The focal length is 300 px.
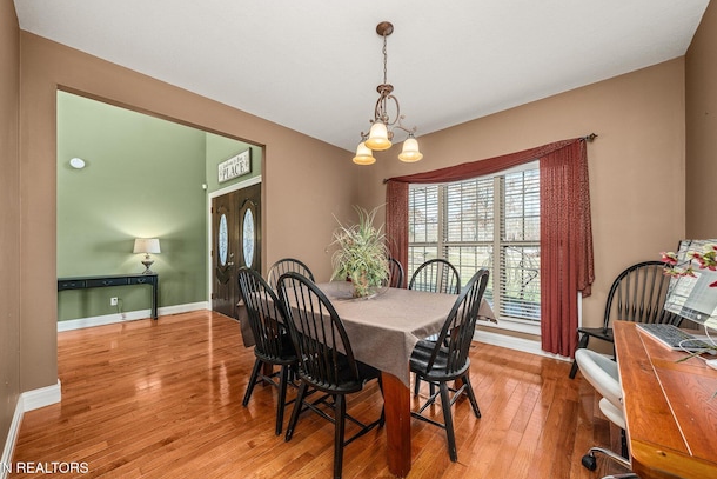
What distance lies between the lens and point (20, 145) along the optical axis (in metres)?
2.05

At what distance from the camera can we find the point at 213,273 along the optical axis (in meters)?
5.28

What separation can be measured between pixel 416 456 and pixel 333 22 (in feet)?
9.10

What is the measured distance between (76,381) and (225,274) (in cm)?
250

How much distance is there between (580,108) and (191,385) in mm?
4337

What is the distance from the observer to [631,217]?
260cm

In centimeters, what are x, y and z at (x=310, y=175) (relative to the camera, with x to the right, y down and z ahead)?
(-66, -88, 410)

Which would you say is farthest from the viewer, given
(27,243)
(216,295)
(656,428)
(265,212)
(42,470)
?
(216,295)

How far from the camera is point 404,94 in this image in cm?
300

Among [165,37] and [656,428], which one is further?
[165,37]

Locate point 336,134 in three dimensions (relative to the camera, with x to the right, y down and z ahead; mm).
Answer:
(-296, -1440, 4054)

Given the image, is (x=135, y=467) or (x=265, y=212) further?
(x=265, y=212)

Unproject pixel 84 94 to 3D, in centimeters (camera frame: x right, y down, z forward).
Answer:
(-220, -116, 237)

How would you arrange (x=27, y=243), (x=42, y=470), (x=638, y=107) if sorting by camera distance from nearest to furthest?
(x=42, y=470) → (x=27, y=243) → (x=638, y=107)

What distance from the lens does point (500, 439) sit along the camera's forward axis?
1.77 metres

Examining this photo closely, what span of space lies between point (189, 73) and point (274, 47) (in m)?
0.91

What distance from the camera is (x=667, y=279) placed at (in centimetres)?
245

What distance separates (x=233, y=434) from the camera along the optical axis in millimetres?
1831

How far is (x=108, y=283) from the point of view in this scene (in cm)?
419

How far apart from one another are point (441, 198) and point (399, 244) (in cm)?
83

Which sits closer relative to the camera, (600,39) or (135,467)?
(135,467)

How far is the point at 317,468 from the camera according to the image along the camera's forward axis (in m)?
1.55

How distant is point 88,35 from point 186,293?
4.03 meters
